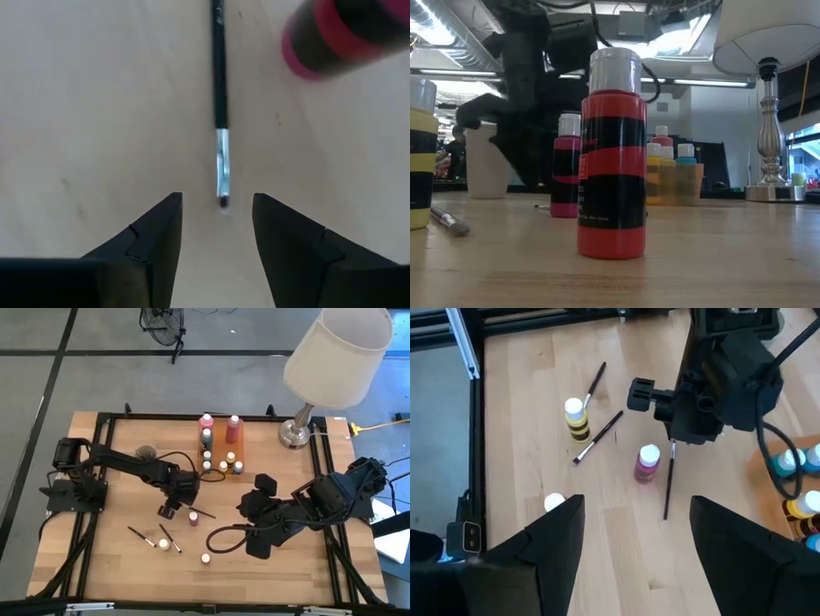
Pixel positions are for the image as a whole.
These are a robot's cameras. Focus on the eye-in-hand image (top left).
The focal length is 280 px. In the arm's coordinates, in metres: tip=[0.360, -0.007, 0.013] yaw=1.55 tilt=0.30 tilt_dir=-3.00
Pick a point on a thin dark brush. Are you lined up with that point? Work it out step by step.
Thin dark brush: pixel (218, 94)
Spot straight below the gripper: (215, 195)
Error right in the picture ≈ 0.001 m
Error up in the picture ≈ 0.046 m
Picture right, in the arm's axes = (cos(yaw), sin(yaw)) = (cos(1.55), sin(1.55)) = (0.021, 1.000)
Picture up, in the arm's axes = (-sin(yaw), cos(yaw)) = (-1.000, 0.021)
Move = error right * picture right + error up * picture up = 0.001 * (0.021, 1.000) + 0.046 * (-1.000, 0.021) = (-0.046, 0.002) m
New position = tip + move = (0.360, -0.007) + (-0.046, 0.002) = (0.314, -0.005) m
Distance to move = sqrt((-0.046)^2 + 0.002^2) = 0.046 m
Lined up (within 0.02 m)? 0.046 >= 0.02, so no
